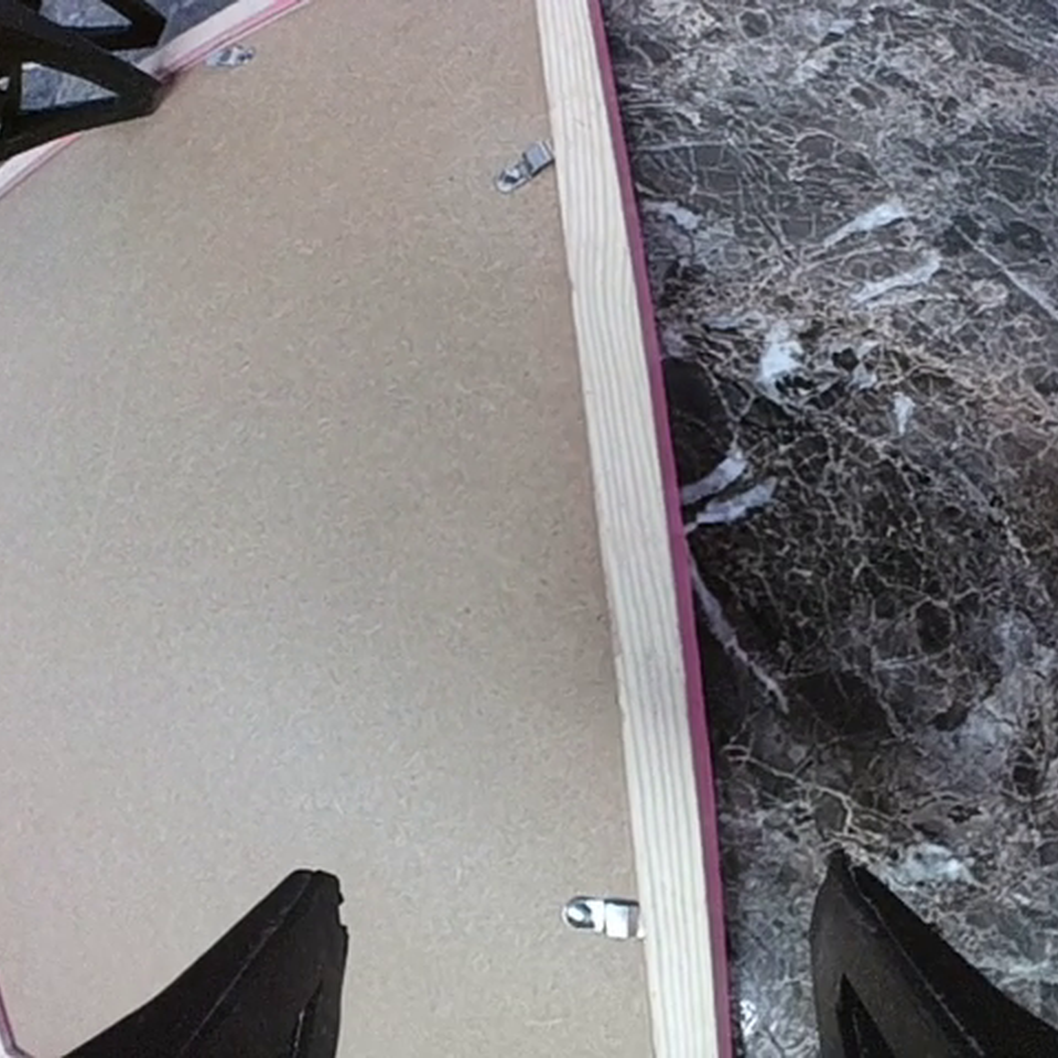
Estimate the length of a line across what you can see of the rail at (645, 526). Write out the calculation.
Actual size ~ 1.8 cm
Endpoints: (600, 532), (681, 523)
Size in pixels = sqrt((681 - 600)**2 + (532 - 523)**2) = 81 px
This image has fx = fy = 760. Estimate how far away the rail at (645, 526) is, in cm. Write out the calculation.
Depth = focal length * actual size / size in pixels = 760 * 1.8 / 81 = 16.9 cm
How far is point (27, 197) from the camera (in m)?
0.260
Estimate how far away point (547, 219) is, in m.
0.179
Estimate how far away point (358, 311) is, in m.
0.194
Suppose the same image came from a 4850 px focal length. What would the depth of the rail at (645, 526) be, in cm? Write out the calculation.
Depth = focal length * actual size / size in pixels = 4850 * 1.8 / 81 = 107.8 cm
